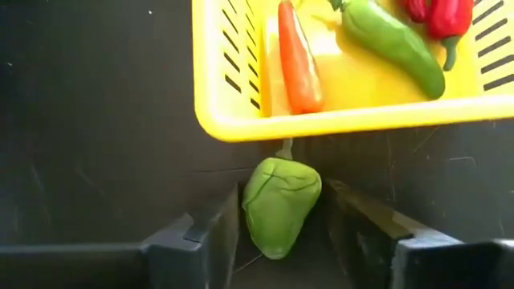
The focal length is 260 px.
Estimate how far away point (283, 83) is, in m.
0.12
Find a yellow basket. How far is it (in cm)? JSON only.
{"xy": [238, 75], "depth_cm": 8.9}
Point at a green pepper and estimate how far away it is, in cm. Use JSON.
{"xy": [386, 36], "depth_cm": 10.7}
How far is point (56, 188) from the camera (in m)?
0.13
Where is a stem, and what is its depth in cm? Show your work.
Position in the image: (450, 41)
Edge pixels: (451, 36), (451, 68)
Size in pixels = 68 − 36 = 32 px
Actual size ≈ 1.3 cm
Depth = focal length × actual size / size in pixels = 260 × 1.3 / 32 = 10.6 cm
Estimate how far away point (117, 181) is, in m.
0.13
